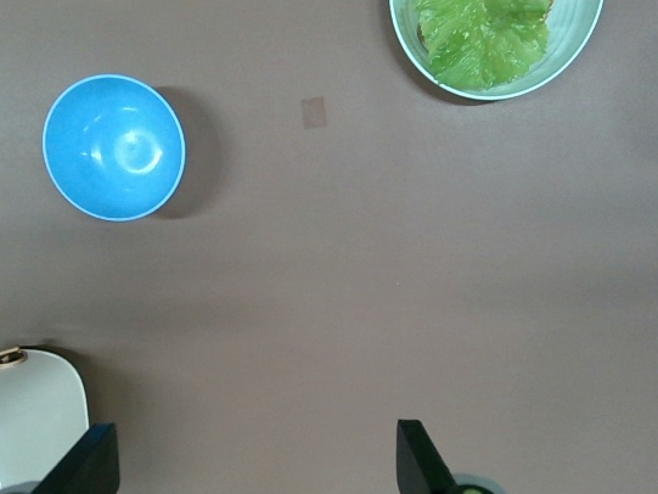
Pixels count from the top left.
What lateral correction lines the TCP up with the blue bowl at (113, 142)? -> left by 16.9 centimeters
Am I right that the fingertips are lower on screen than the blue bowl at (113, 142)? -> yes
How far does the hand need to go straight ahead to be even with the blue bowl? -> 32.7 centimeters
